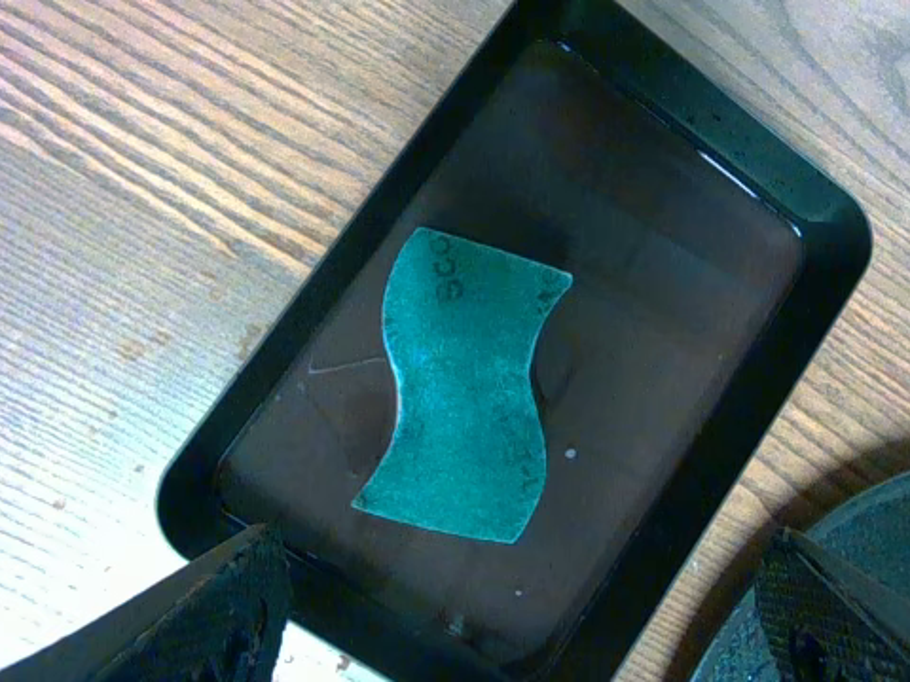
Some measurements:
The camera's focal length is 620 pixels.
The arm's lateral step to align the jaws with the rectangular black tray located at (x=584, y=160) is 0.028 m right.
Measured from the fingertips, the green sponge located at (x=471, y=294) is 0.160 m away.
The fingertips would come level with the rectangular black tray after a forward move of 0.224 m.
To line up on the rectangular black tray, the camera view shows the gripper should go up.
